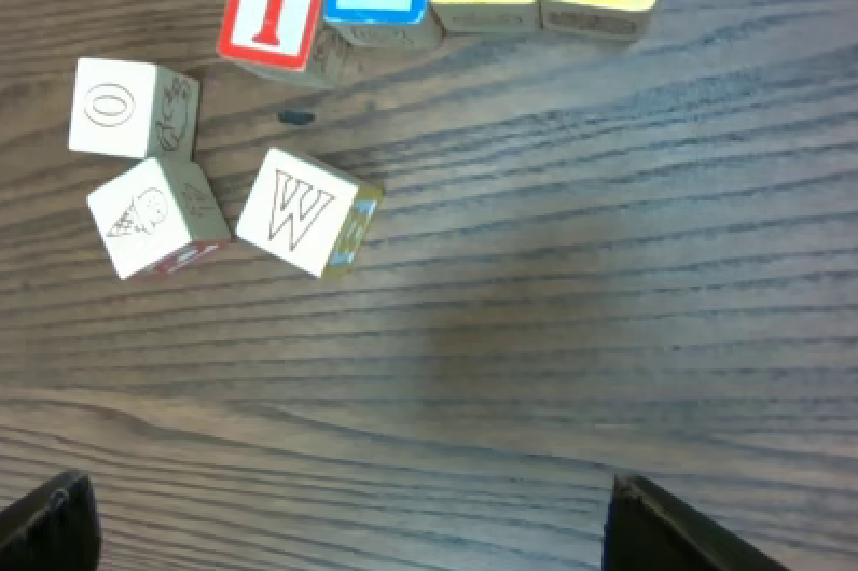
The pale block at (134, 104) stays put; if you carried the blue-bordered block at (380, 14) there, would you move it right or left across the image? Left
Compared to the blue-bordered block at (380, 14), which way vertically is the pale block at (134, 104) in the image, down or up? Down
